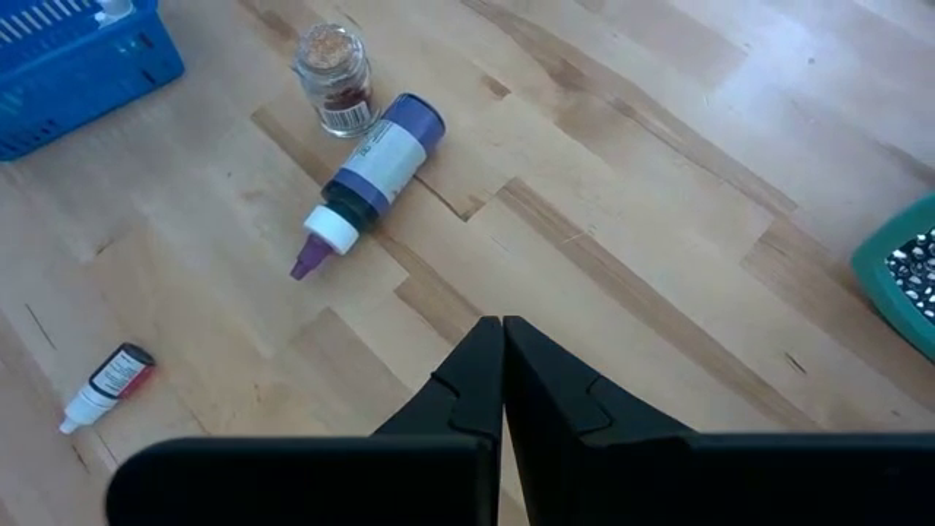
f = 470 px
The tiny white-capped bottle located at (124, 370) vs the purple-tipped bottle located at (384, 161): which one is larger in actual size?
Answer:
The purple-tipped bottle
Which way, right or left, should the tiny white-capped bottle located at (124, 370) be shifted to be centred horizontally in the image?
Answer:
Right
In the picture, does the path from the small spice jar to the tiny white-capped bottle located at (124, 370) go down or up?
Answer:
Down
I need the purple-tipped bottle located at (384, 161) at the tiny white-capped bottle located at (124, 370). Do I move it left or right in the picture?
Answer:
Left
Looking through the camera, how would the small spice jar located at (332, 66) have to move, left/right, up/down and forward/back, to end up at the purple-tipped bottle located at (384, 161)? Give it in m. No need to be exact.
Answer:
0.03 m right, 0.05 m down and 0.01 m forward
